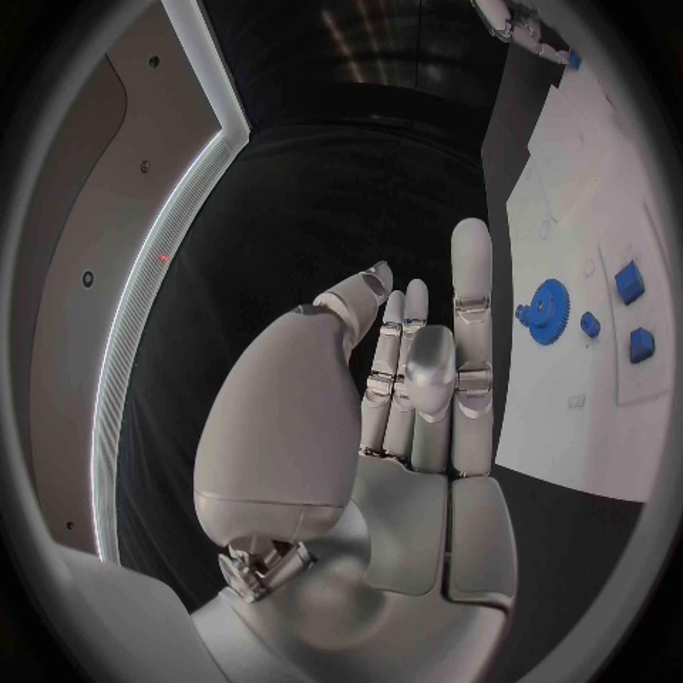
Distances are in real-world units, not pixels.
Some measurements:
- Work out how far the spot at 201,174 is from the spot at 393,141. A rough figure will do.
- 125cm
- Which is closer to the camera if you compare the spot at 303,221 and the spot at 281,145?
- The spot at 303,221
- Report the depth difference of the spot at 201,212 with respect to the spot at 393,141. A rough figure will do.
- 29cm
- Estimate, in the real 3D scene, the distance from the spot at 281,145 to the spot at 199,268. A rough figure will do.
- 74cm
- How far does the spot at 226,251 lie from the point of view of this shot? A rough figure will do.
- 79cm
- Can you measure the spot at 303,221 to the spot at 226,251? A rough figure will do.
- 41cm
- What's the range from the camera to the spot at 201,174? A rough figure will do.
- 92cm
